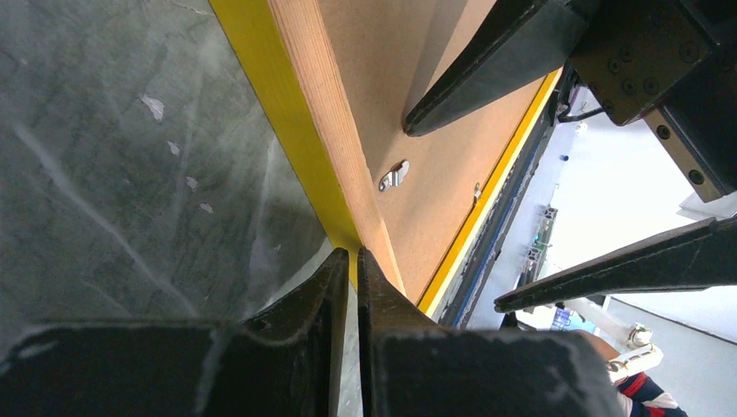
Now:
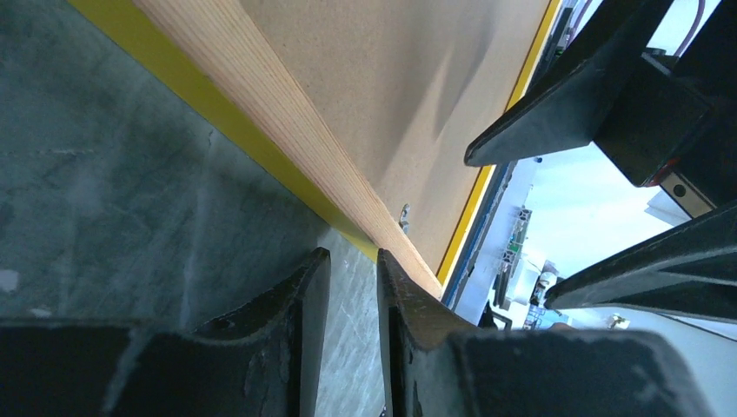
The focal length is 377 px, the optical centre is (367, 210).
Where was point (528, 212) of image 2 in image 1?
[554, 211]
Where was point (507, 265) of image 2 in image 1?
[532, 263]
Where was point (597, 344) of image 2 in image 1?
on the gripper
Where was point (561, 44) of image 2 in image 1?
hidden
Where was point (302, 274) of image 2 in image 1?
on the gripper
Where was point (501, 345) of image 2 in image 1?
on the gripper
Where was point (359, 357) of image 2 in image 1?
hidden
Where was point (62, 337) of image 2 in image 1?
on the gripper
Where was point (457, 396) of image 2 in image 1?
on the gripper
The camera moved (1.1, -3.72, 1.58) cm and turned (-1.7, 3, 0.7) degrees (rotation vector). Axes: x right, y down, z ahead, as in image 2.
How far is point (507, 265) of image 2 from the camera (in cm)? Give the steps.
Same point in image 1: (532, 263)
Lens distortion: small
Corrected for the turn = (532, 263) rotated by (1.7, -3, -0.7) degrees = (509, 249)
Shift in y = 249 − 265 = -16 px
Pixels from centre = 249 − 210 = 39 px
Depth = (focal length × move down − pixels from centre × move ahead) ÷ shift = (377 × (-3.72) − 39 × 1.58) ÷ (-16) = (-1402.44 − 61.62) ÷ (-16) = -1464.06 ÷ (-16) = 91.5 cm
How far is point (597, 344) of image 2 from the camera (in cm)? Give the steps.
Same point in image 1: it moves with the camera, so can't triangulate
Estimated depth ≈ 3.3 cm
